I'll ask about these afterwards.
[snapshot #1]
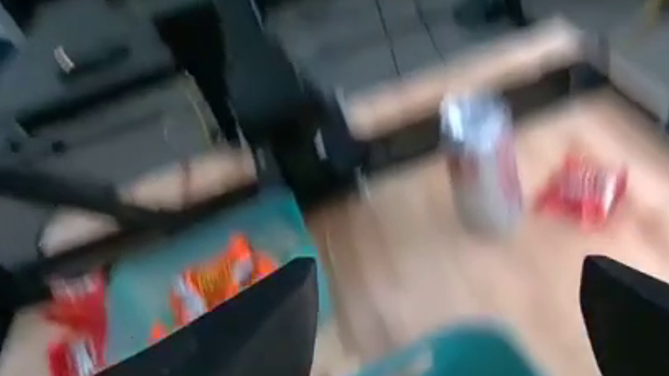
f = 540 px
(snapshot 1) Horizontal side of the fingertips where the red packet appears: right
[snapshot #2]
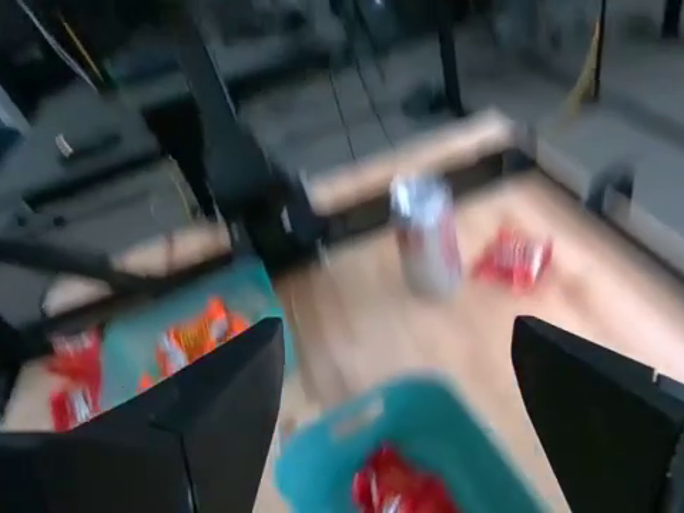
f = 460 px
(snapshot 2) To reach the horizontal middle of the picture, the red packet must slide left.
